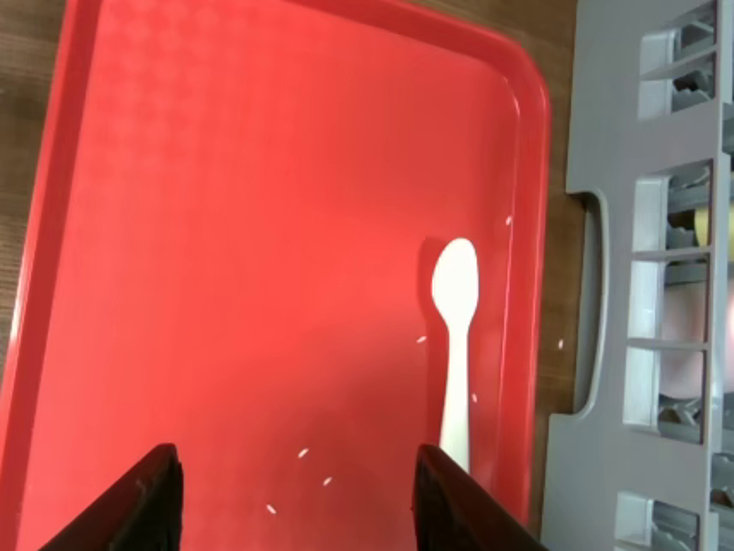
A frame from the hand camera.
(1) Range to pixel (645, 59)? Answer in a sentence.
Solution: The distance from the camera to pixel (645, 59) comes out to 37.0cm.
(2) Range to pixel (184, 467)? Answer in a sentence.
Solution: The distance from the camera to pixel (184, 467) comes out to 28.1cm.
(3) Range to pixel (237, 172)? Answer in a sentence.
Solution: The distance from the camera to pixel (237, 172) comes out to 30.6cm.
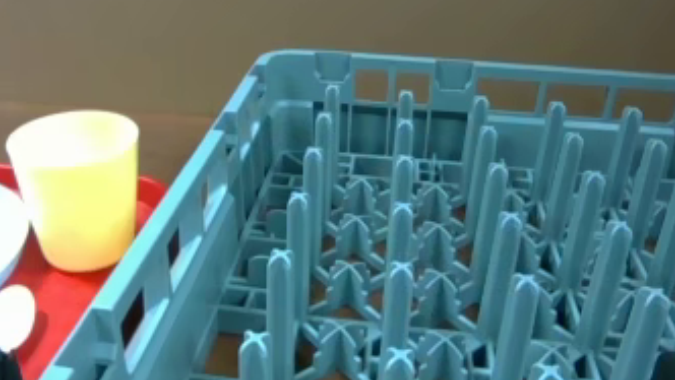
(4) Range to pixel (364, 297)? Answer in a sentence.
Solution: The distance from the camera to pixel (364, 297) comes out to 38.0cm.
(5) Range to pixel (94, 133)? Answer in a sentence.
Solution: The distance from the camera to pixel (94, 133) comes out to 41.2cm.
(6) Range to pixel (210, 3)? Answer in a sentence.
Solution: The distance from the camera to pixel (210, 3) comes out to 59.3cm.
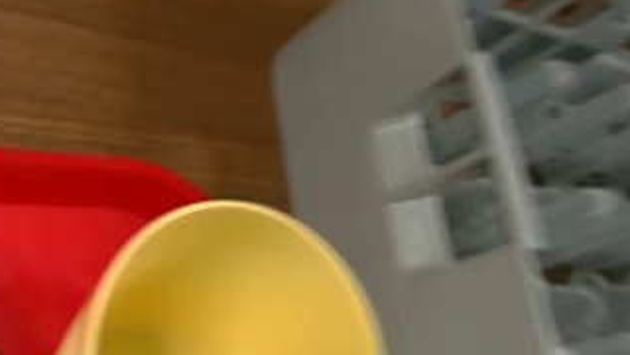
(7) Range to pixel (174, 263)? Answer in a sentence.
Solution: The distance from the camera to pixel (174, 263) comes out to 15.3cm.
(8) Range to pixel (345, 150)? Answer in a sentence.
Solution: The distance from the camera to pixel (345, 150) comes out to 25.1cm.
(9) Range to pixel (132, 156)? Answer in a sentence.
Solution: The distance from the camera to pixel (132, 156) comes out to 23.9cm.
